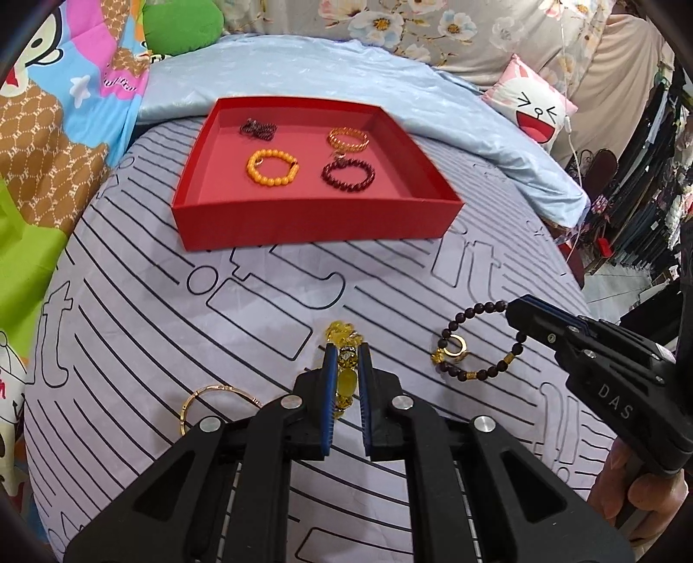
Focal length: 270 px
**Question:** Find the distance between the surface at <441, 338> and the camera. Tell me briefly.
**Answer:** Around 19.7 cm.

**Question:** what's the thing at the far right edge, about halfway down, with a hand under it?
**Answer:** It's a black hand-held gripper marked DAS.

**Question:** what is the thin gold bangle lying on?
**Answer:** It's lying on the white sheet with black lines.

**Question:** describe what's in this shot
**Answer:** A wrist-camera view of a bed with a striped grey-white sheet, where a black gripper is at a yellow beaded bracelet, a second gripper is by a dark beaded bracelet, and a red tray of bracelets sits further back.

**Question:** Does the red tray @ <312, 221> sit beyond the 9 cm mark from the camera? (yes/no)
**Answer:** yes

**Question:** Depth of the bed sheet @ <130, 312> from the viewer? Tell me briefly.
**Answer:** 14.9 cm from the camera.

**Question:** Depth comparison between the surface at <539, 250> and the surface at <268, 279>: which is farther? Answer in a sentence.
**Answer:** The more distant is the surface at <539, 250>.

